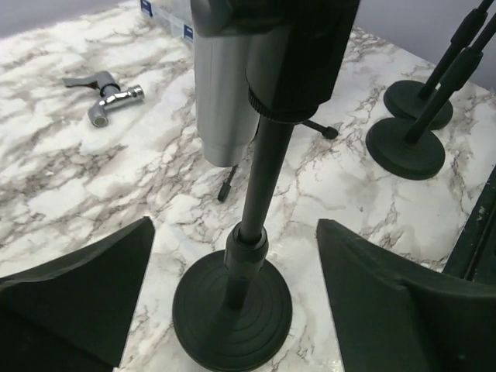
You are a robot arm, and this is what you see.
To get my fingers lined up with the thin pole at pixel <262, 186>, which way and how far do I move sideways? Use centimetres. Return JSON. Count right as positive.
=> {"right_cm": 1.1}
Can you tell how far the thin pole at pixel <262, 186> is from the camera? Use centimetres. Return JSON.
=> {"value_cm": 12.6}
